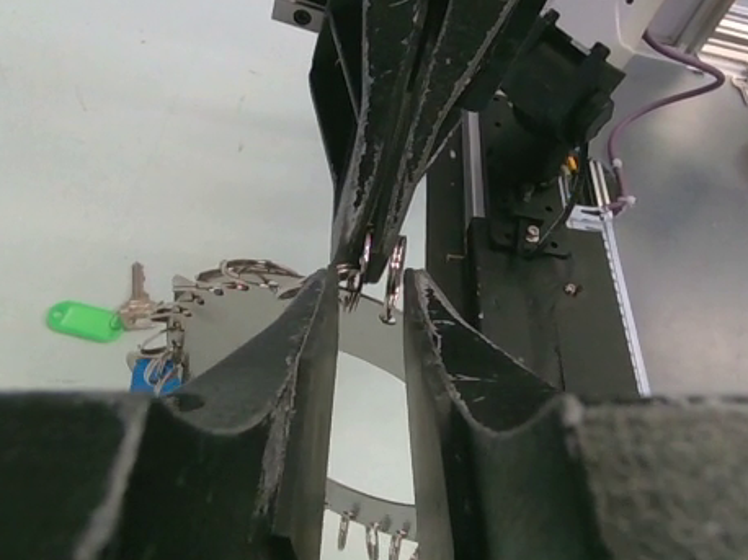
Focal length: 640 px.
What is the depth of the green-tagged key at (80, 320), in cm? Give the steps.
True size ~ 4.9 cm
Opposite edges: (48, 312), (121, 330)
Size in pixels = sqrt((121 - 48)**2 + (330 - 312)**2) = 75 px
Depth = focal length * true size / size in pixels = 640 * 4.9 / 75 = 41.8 cm
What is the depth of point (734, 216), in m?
0.62
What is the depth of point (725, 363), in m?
0.49
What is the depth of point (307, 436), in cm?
9.0
